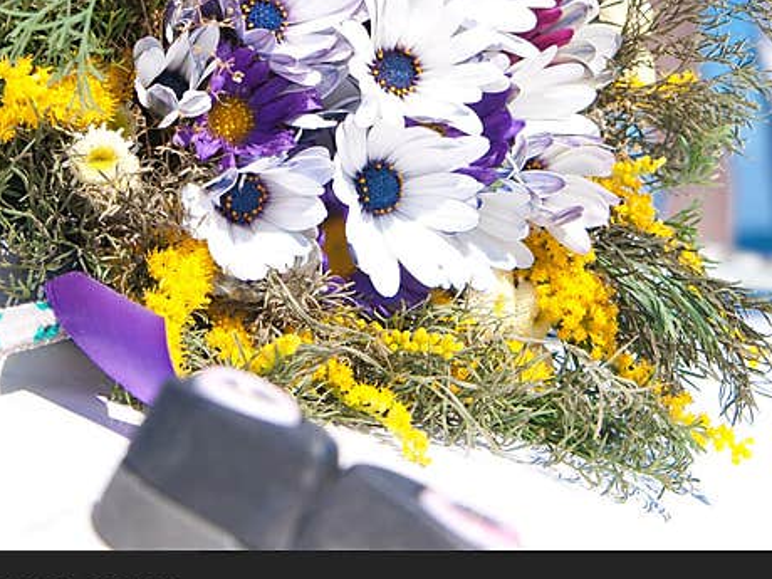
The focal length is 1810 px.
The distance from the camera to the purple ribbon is 600 millimeters.
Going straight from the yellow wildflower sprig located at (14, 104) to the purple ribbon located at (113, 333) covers 83 millimeters.
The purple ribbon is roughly 24 millimeters across.
